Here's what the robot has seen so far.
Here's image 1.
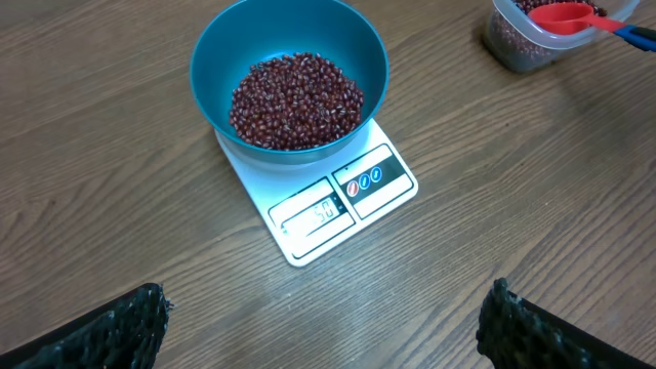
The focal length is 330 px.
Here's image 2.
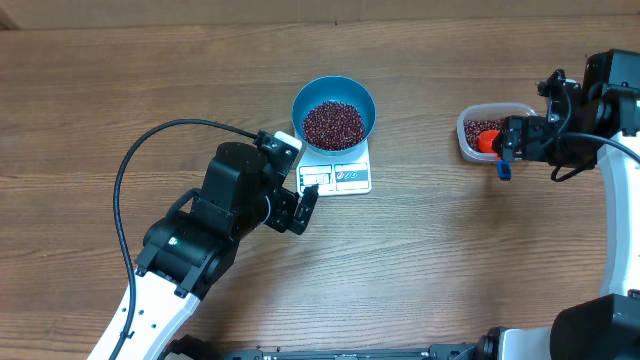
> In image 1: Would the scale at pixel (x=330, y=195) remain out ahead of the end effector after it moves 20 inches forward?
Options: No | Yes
No
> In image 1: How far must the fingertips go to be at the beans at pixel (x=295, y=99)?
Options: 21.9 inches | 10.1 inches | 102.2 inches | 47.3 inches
10.1 inches
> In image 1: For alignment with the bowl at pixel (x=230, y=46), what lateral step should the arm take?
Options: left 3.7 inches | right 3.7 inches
left 3.7 inches
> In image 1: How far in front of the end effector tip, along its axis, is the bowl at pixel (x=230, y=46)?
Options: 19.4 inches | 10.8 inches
10.8 inches
